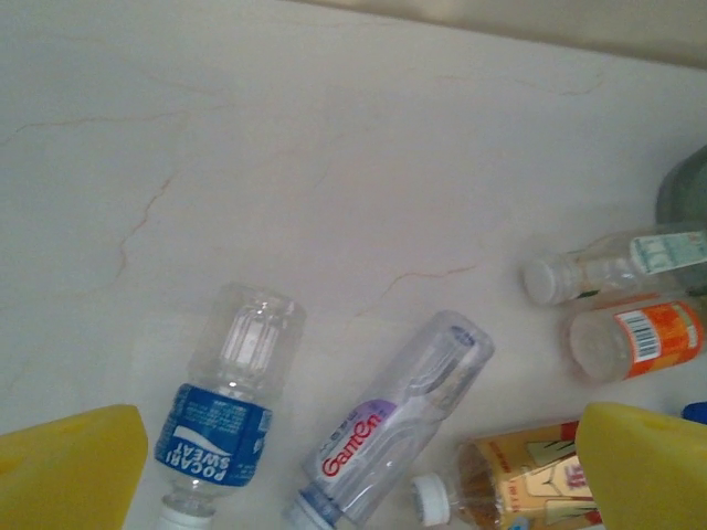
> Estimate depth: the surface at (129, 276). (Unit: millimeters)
330
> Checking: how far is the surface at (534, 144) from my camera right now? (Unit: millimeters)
442
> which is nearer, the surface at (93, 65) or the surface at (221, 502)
surface at (221, 502)
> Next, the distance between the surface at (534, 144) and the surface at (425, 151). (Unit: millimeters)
119
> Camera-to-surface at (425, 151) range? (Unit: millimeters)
416
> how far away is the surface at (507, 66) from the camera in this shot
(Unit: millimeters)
470
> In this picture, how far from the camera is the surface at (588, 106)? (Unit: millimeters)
473
